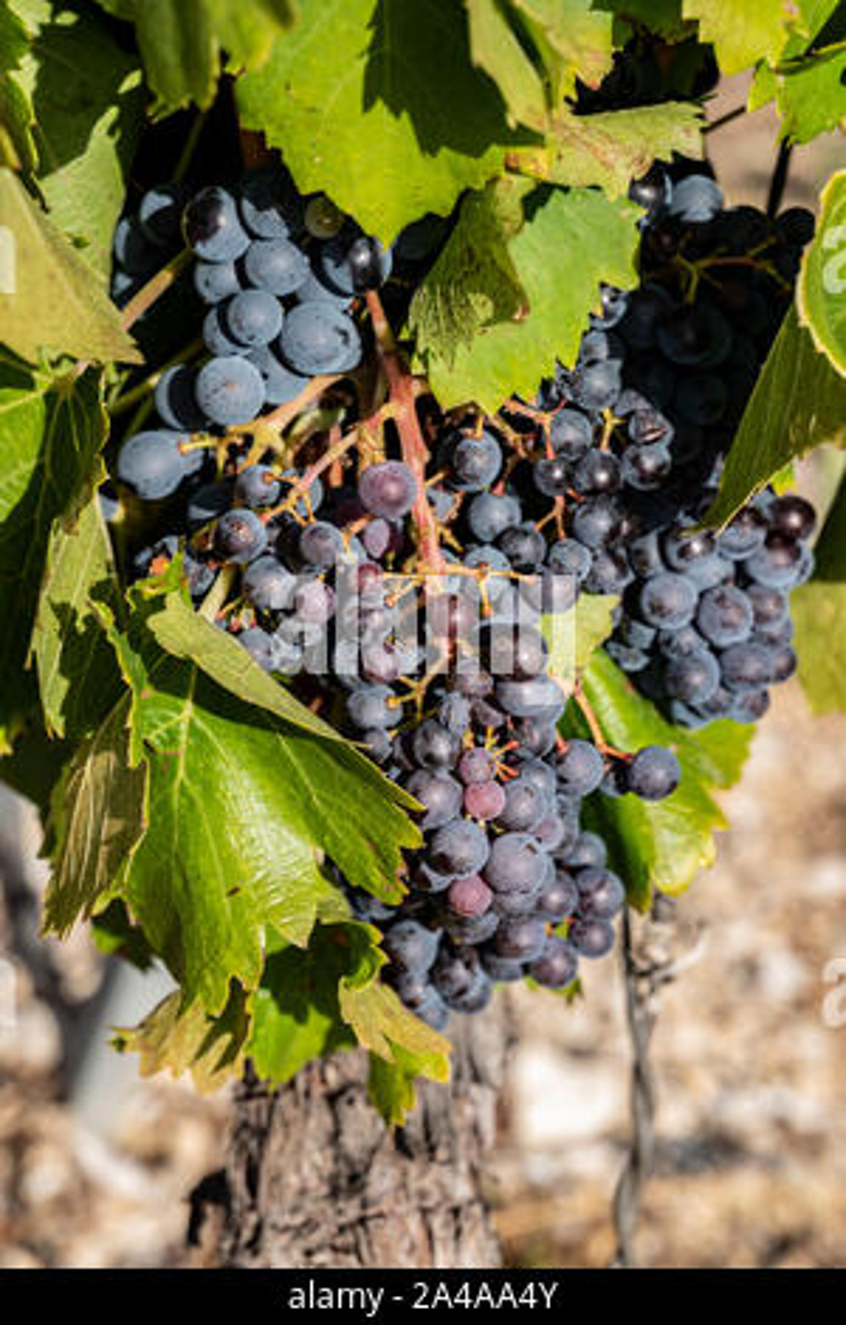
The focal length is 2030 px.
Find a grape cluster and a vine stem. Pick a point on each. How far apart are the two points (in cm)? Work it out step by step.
Grape cluster: pixel (472, 539), depth ≈ 42.5 cm
Vine stem: pixel (407, 432), depth ≈ 40.5 cm
Difference in the image plane ≈ 2.4 cm
Depth difference = 42.5 − 40.5 = 2.0 cm
Distance = √(difference in the image plane² + depth difference²) = √(2.4² + 2.0²) = 3.1 cm
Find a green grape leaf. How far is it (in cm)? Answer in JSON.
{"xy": [243, 821], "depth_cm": 42.0}
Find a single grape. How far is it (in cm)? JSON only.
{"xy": [156, 463], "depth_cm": 41.0}
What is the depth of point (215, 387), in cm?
39.8
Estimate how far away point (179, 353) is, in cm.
43.0
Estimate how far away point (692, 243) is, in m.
0.429
